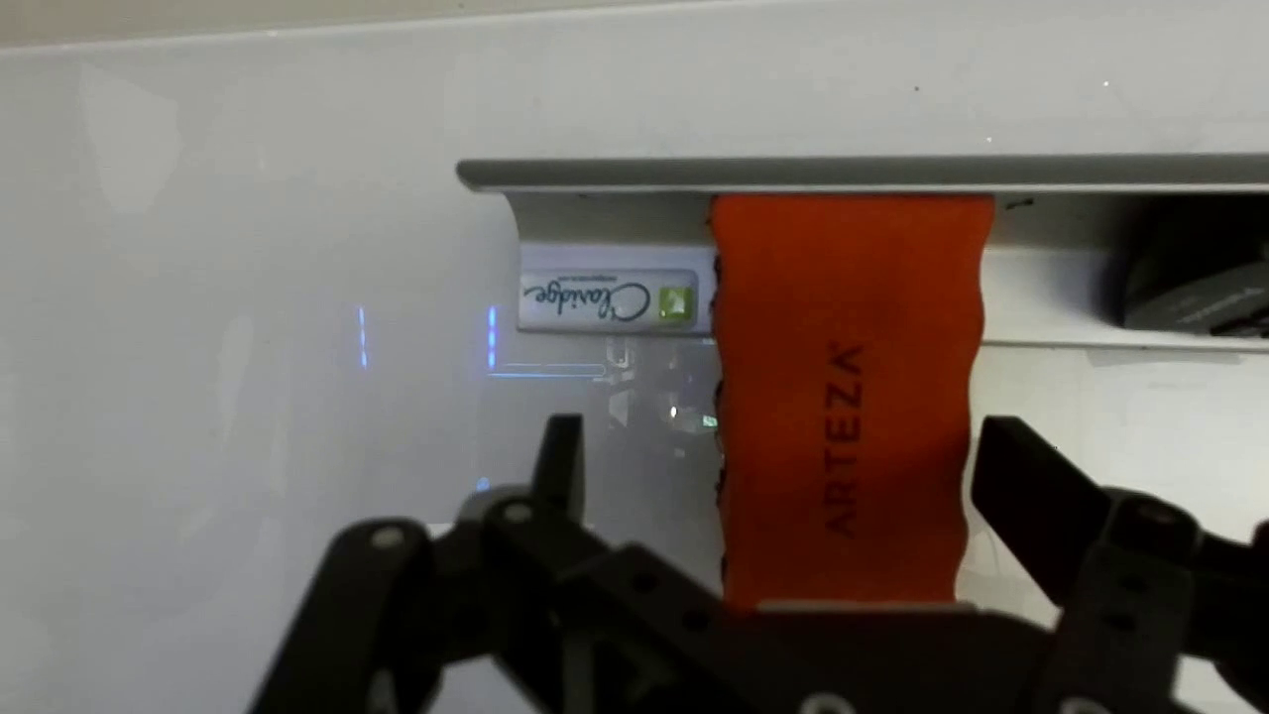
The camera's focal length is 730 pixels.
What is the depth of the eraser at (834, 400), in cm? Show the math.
Real size ≈ 5.1 cm
Edges: (718, 400), (968, 400)
Apparent size = 968 - 718 = 250 px
Distance from the camera = focal length · real size / apparent size = 730 · 5.1 / 250 = 14.9 cm
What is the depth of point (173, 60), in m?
0.237
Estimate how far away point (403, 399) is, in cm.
22.7
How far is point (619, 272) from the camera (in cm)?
20.2
